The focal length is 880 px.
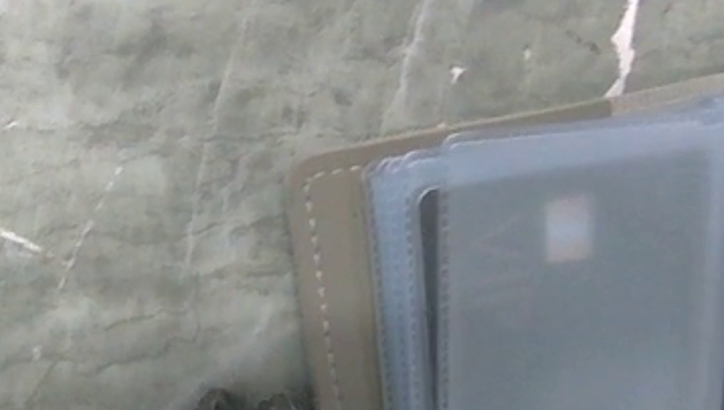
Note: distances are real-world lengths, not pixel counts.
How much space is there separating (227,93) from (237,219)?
0.020m

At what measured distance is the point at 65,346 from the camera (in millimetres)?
138

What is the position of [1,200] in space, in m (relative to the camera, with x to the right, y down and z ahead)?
(-0.056, -0.001, 0.132)

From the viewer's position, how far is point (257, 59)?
0.142 meters

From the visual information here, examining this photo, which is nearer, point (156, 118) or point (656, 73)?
point (156, 118)

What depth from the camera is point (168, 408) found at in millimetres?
145

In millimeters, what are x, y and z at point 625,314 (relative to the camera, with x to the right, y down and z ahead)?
(46, 20, 157)

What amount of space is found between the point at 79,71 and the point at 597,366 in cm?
10.1

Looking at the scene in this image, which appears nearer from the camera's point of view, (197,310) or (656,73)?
(197,310)

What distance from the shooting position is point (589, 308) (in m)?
0.156

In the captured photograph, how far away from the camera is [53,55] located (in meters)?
0.132

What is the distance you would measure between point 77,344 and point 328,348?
0.141 ft

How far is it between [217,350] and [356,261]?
0.094ft

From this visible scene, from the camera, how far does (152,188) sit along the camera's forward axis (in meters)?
0.139

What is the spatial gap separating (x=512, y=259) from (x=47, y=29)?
0.083 metres

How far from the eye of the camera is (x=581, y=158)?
150 millimetres

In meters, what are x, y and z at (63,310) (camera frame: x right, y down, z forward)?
(-0.048, 0.017, 0.137)

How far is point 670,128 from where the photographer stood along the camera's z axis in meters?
0.154

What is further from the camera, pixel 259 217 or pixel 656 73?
pixel 656 73

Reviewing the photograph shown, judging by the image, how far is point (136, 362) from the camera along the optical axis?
0.142 m
